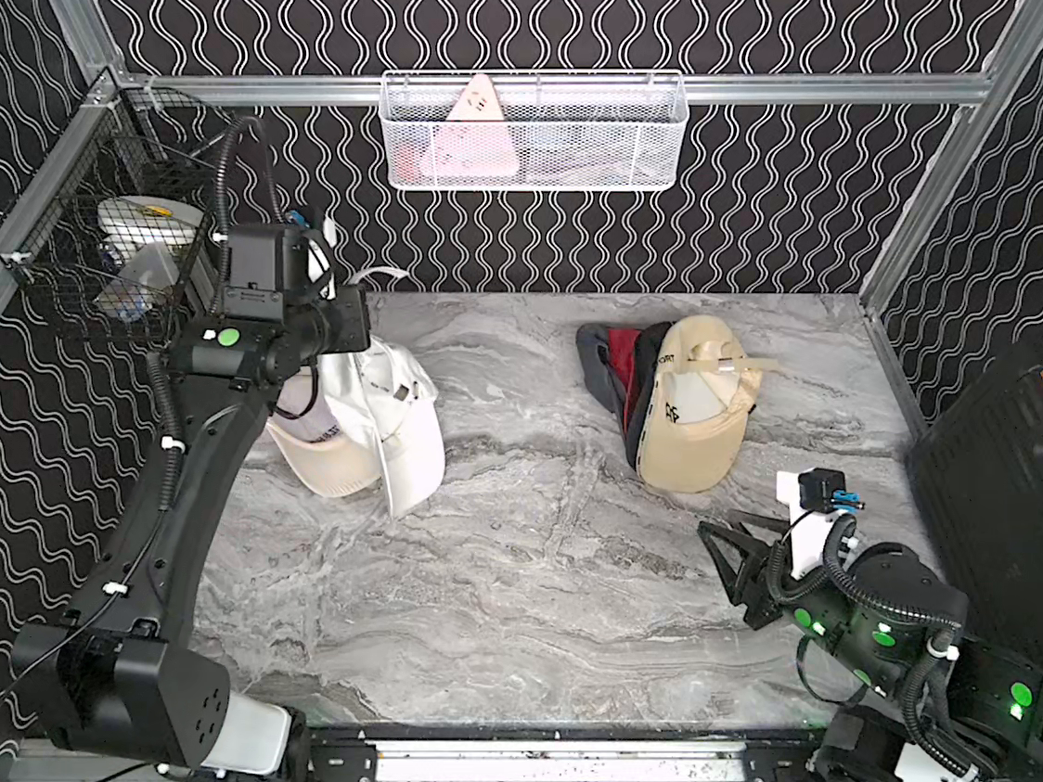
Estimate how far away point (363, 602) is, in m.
0.89
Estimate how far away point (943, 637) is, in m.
0.47
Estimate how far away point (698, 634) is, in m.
0.87
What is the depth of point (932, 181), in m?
1.06
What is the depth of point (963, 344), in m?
1.03
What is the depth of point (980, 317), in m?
0.98
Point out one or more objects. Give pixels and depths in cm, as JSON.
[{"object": "pink triangular card", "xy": [464, 151], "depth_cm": 89.4}, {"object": "black plastic tool case", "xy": [1036, 480], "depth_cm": 75.6}]
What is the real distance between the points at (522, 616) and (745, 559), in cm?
36.4
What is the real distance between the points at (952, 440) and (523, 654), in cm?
61.0
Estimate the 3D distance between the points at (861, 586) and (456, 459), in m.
0.62
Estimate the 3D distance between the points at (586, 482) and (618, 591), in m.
0.16
